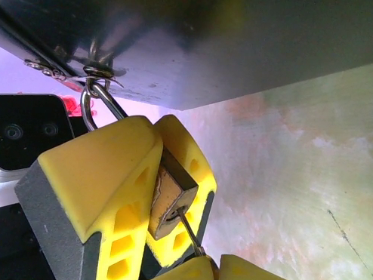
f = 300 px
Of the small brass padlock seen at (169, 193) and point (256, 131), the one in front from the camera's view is the small brass padlock seen at (169, 193).
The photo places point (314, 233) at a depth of 14 cm.
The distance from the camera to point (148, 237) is 11 cm.
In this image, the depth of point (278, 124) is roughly 17 cm.
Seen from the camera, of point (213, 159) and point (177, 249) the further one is point (213, 159).
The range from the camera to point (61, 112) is 18 cm.
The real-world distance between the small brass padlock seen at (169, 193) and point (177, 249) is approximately 4 cm.
